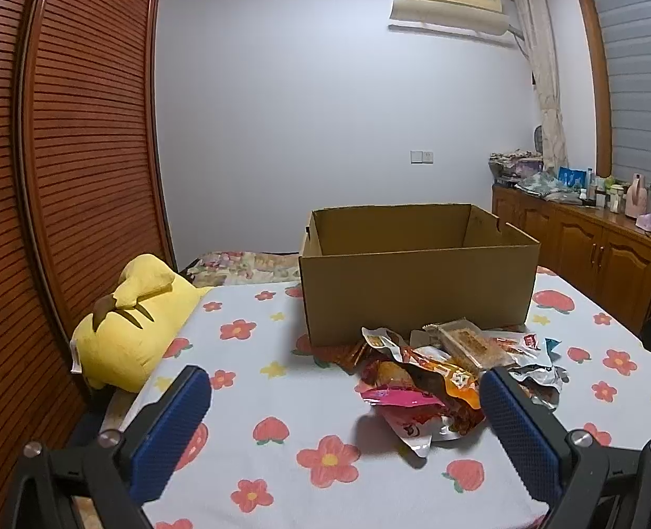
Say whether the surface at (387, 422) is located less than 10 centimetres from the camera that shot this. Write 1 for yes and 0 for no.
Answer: 0
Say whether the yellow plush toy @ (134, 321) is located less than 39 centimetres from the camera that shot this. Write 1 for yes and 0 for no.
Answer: 0
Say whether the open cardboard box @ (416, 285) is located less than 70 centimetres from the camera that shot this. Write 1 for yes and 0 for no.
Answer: 1
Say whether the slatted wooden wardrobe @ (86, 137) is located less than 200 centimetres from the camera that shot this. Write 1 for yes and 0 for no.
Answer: 1
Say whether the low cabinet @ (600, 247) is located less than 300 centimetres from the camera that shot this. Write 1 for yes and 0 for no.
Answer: 1
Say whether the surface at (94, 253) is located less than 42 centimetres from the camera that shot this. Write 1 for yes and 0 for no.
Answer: 0
